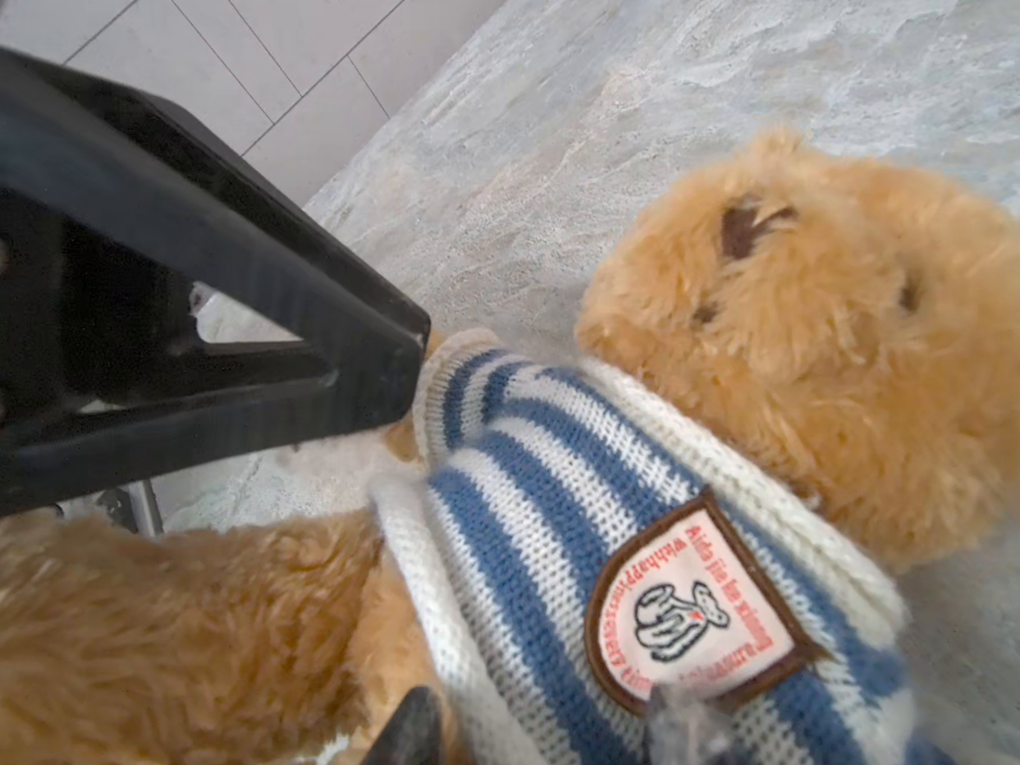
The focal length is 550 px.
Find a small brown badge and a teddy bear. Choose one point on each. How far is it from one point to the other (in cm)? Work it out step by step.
Small brown badge: pixel (688, 616), depth ≈ 9.9 cm
Teddy bear: pixel (869, 359), depth ≈ 11.4 cm
Difference across the image ≈ 6.0 cm
Depth difference = 11.4 - 9.9 = 1.5 cm
Total distance = sqrt(difference across the image^2 + depth difference^2) = sqrt(6.0^2 + 1.5^2) = 6.2 cm
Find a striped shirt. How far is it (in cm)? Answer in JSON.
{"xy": [563, 455], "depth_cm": 12.3}
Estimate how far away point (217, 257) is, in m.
0.086
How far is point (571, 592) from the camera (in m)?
0.104
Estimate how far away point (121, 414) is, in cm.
9.5
